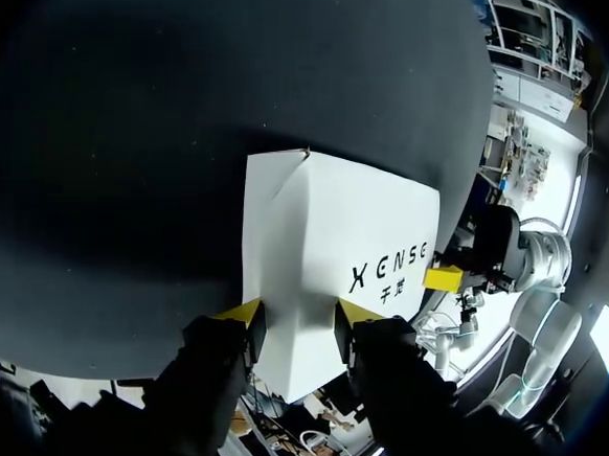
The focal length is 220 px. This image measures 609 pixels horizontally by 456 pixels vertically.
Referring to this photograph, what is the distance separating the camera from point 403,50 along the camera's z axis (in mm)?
133

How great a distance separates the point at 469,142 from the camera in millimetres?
344

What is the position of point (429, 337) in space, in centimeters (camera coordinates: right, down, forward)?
(110.6, 97.3, 155.7)

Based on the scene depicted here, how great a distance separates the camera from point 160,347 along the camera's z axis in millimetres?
127

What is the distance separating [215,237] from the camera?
0.394 ft

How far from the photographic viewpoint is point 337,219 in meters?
0.10

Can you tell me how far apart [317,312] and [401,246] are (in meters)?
0.08

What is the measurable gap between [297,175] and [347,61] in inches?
3.87

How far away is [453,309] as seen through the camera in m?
3.17

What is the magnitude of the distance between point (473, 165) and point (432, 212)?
0.44 m

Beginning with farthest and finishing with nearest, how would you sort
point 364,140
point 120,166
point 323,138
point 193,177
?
point 364,140 → point 323,138 → point 193,177 → point 120,166

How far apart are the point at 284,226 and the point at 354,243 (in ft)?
0.12

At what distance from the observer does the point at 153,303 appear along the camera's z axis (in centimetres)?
11.1

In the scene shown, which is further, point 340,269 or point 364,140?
point 364,140

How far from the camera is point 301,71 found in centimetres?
10.1

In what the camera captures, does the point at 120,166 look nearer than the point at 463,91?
Yes

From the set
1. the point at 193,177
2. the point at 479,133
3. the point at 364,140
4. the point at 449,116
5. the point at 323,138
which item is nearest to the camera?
the point at 193,177

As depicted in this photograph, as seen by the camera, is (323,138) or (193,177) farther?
(323,138)

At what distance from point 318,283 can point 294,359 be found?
0.141 ft

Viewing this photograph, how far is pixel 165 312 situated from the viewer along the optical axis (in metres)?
0.12

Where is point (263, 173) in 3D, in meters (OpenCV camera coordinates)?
(-0.018, -0.025, 0.095)

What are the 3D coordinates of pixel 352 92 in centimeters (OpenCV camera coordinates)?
(3.3, -9.2, 12.8)
